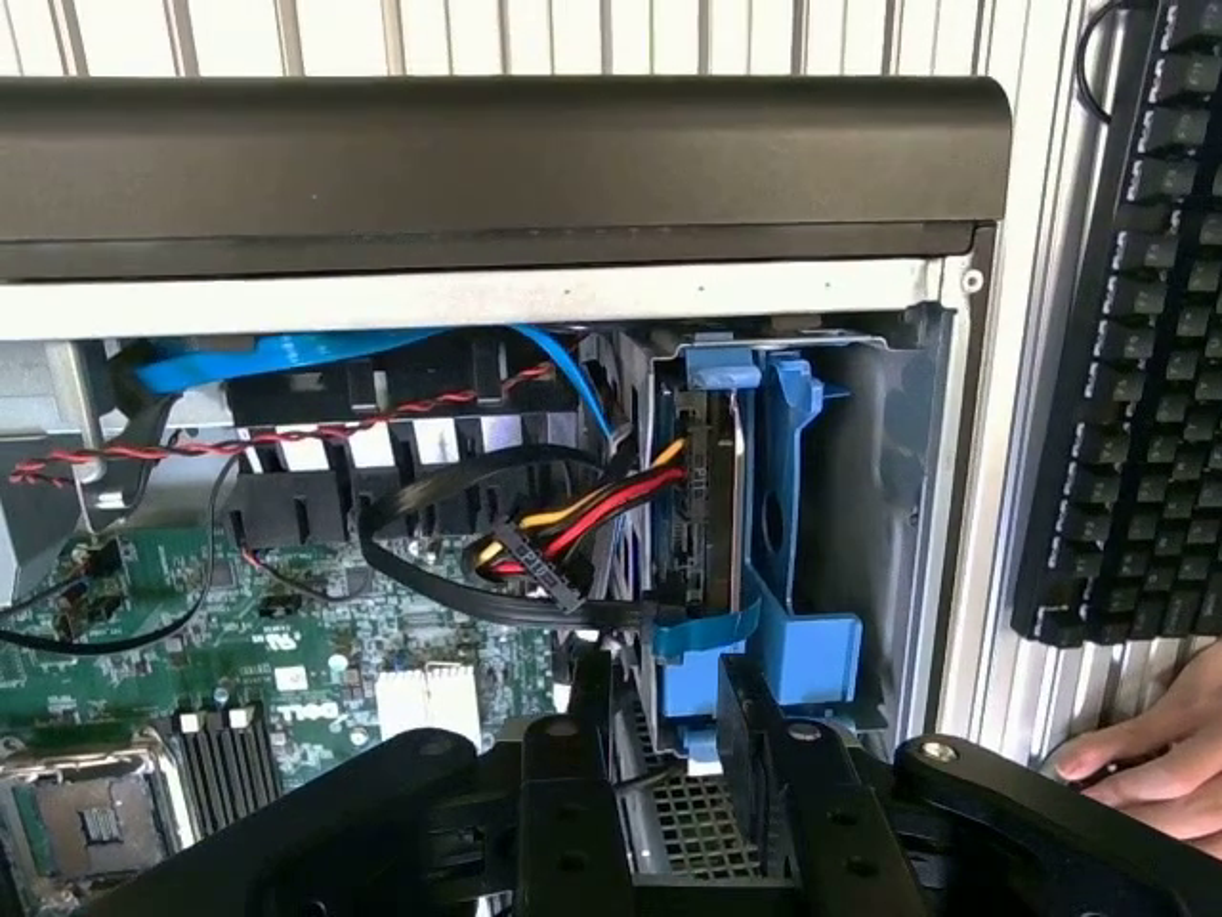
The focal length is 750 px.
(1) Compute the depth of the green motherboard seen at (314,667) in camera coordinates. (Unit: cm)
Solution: approximately 33.5 centimetres
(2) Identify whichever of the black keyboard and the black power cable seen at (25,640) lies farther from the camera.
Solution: the black keyboard
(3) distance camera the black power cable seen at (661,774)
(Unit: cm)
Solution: approximately 27.6 centimetres
